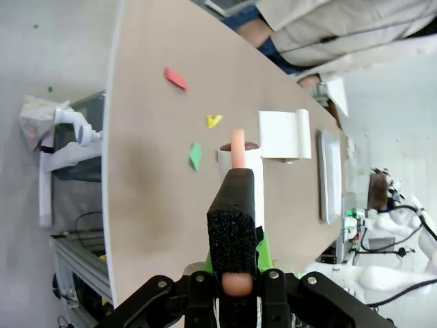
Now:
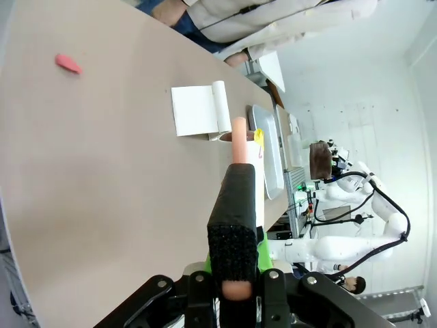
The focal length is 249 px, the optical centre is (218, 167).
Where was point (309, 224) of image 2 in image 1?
[353, 251]
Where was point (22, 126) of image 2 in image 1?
[133, 135]
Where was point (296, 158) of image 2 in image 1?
[351, 183]
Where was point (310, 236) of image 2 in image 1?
[353, 263]
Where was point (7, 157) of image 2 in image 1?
[116, 163]
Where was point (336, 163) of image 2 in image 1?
[391, 195]
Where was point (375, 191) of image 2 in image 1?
[422, 227]
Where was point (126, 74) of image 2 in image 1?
[224, 95]
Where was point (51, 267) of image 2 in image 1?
[143, 268]
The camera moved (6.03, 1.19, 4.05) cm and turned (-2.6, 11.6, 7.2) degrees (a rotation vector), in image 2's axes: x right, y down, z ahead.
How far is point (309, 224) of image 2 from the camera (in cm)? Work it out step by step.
Same point in image 1: (353, 251)
Lens distortion: too large to triangulate
Depth by eye ≈ 248.7 cm
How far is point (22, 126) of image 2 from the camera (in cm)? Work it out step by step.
Same point in image 1: (133, 135)
Lens distortion: too large to triangulate
Depth by eye ≈ 21.6 cm
